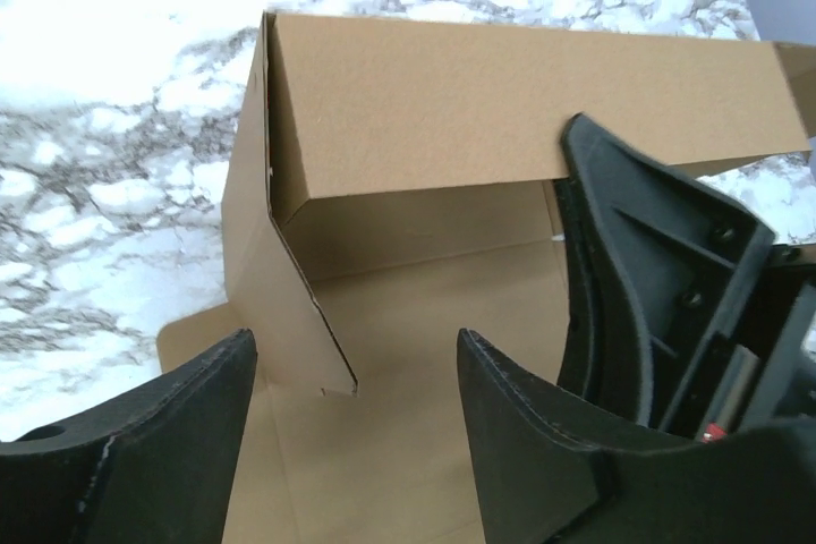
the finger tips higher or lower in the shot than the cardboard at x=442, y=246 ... lower
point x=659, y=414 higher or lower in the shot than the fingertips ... lower
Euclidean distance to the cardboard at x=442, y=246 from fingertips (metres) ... 0.227
